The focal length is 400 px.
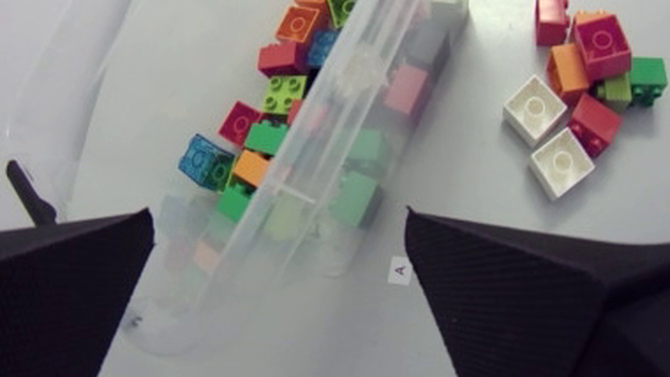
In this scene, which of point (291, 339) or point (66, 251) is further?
point (291, 339)

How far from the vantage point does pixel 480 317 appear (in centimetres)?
7.6

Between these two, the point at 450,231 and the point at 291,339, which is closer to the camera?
the point at 450,231

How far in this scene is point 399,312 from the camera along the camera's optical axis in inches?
10.12

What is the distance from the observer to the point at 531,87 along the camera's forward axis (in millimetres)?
232

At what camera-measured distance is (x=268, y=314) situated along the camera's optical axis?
0.288 m

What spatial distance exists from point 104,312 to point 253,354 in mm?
233

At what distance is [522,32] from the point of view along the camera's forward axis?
0.258m

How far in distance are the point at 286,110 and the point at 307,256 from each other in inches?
4.15

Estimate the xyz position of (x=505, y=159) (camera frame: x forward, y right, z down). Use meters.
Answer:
(0.251, 0.114, -0.015)

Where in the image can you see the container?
(258, 168)

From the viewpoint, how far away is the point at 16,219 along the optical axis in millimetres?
341

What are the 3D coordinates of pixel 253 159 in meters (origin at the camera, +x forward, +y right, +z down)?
(0.255, -0.053, -0.018)

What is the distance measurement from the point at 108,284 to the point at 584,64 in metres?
0.261

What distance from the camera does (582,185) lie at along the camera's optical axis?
8.99 inches

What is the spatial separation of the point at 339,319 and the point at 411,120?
14.3cm

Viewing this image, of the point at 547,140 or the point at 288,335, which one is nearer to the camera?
the point at 547,140

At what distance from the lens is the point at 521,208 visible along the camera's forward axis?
24.2cm
